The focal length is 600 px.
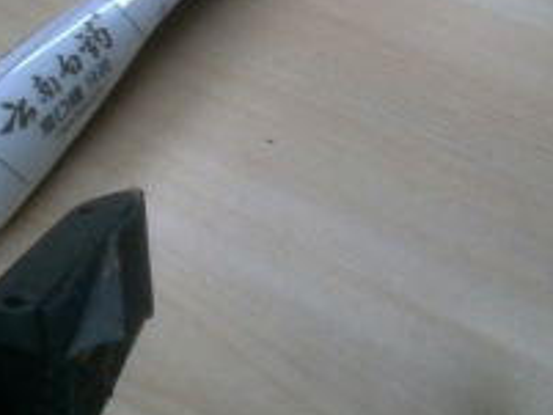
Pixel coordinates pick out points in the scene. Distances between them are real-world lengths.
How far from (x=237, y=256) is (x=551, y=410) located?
0.251 feet

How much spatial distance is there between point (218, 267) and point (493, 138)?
78 millimetres

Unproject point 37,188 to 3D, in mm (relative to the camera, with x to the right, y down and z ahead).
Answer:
(-60, -5, 153)

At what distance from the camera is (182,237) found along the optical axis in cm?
14.6

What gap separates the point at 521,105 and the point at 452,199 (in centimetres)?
3.5

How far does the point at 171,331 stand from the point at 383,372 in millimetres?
48

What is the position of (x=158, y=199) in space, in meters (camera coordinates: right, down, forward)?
(-0.029, -0.002, 0.150)

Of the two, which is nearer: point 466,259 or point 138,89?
point 466,259

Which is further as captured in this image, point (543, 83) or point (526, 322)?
point (543, 83)

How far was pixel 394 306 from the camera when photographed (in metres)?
0.136

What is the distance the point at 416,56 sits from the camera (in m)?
0.165

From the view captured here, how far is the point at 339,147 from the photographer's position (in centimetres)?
15.4

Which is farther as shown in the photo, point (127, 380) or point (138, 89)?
point (138, 89)

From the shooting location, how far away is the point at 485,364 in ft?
0.426

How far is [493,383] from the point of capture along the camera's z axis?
128 mm

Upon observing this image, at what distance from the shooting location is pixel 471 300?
13.6cm

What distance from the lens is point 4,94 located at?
5.35 inches

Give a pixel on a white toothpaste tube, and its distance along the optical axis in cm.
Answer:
(53, 81), 14.1 cm
